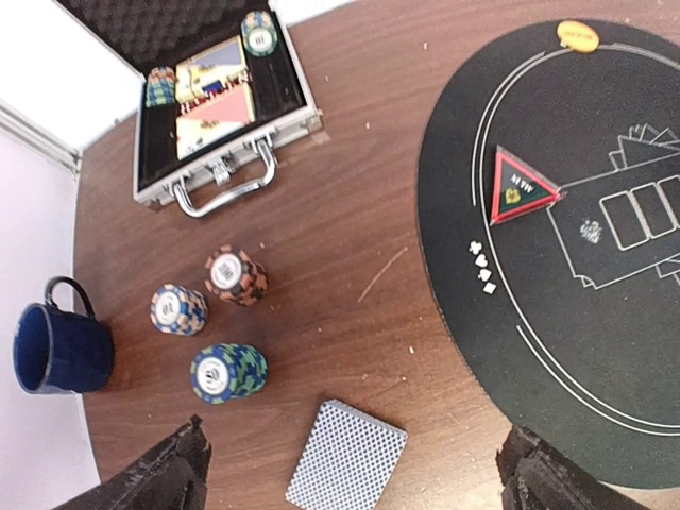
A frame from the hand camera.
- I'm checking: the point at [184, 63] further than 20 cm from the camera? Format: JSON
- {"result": true}
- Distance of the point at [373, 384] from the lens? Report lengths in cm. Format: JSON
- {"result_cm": 25.1}
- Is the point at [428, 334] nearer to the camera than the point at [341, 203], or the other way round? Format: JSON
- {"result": "point at [428, 334]"}
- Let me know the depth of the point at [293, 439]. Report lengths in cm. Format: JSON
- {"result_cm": 25.2}
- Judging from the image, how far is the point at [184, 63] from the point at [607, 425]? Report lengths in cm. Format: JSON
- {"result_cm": 57.0}
